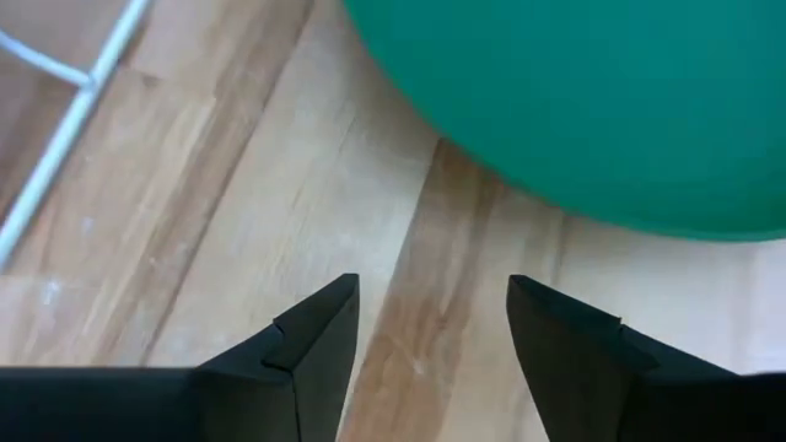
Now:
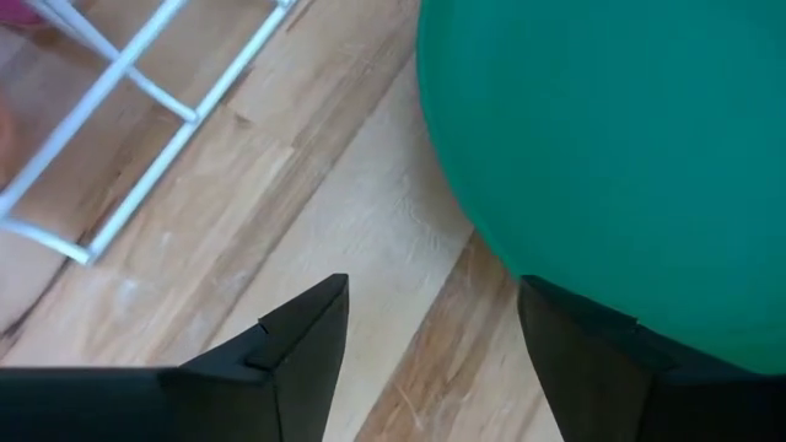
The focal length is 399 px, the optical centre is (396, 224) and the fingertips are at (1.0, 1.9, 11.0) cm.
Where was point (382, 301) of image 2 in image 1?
[348, 241]
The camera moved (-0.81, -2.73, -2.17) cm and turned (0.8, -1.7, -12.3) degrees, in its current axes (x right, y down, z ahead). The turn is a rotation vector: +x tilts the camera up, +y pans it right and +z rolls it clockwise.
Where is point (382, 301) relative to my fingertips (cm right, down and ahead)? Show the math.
Match in image 1: (348, 241)
Lens distortion: small
Without the rotation = (348, 241) rotated by (-0.8, 1.7, 12.3) degrees = (357, 237)
Shift in y = 237 - 301 = -64 px
Pixels from centre = 237 - 224 = 13 px
Depth = (focal length * move down - pixels from centre * move ahead) / shift = (399 * (-2.73) - 13 * (-2.17)) / (-64) = (-1089.27 - (-28.21)) / (-64) = -1061.06 / (-64) = 16.6 cm
Right of the camera = (x - centre x) * depth / focal length = (382 - 396) * 16.6 / 399 = -0.6 cm
Down from the camera = (y - centre y) * depth / focal length = (301 - 224) * 16.6 / 399 = 3.2 cm
From the fingertips = (right, down, depth) - fingertips = (-0.6, 3.2, 16.6) - (1.0, 1.9, 11.0) = (-1.6, 1.3, 5.6) cm
If I closed now, would that point be between the fingertips? no
